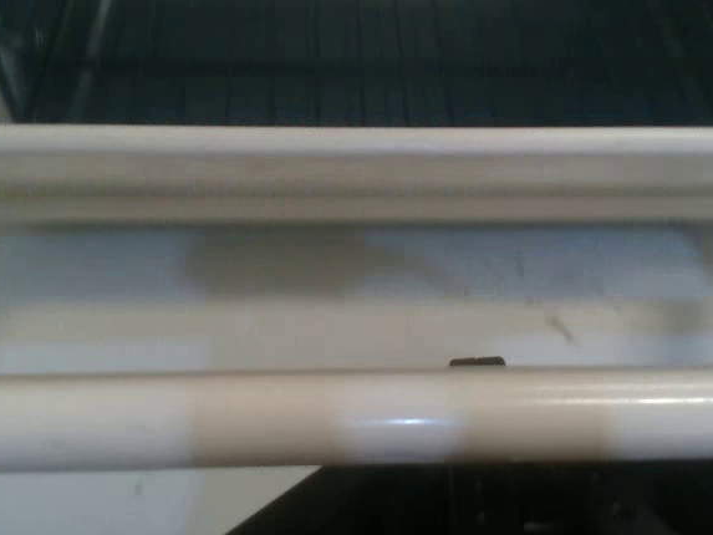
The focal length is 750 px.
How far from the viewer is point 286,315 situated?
0.374m

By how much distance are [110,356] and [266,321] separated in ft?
0.247

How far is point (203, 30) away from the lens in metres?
0.481

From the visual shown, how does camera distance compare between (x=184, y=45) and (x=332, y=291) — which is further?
(x=184, y=45)

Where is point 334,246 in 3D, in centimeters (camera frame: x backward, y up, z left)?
(-39.4, 1.1, 1.2)

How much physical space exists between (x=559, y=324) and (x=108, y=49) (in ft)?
1.026

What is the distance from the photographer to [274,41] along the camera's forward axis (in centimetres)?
47.9

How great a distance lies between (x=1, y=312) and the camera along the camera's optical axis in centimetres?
35.5

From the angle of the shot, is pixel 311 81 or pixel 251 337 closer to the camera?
pixel 251 337

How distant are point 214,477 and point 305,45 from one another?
0.282m

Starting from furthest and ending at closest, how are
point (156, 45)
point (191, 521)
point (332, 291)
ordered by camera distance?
point (156, 45) → point (332, 291) → point (191, 521)

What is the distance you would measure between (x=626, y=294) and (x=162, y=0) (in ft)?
1.116

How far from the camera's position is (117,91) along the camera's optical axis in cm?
44.5

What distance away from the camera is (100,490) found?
31.2 centimetres

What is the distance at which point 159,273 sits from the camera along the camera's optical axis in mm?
380

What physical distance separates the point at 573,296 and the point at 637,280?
0.122ft

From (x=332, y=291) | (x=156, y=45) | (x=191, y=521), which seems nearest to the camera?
(x=191, y=521)

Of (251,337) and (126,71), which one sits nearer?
(251,337)

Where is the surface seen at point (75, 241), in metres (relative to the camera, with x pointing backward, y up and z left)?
(-0.381, 0.013, 0.142)

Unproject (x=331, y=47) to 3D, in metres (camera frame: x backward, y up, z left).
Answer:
(-0.480, 0.139, 0.016)

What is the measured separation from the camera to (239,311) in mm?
374

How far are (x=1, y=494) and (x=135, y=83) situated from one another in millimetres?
247

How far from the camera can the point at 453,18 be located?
0.502 m
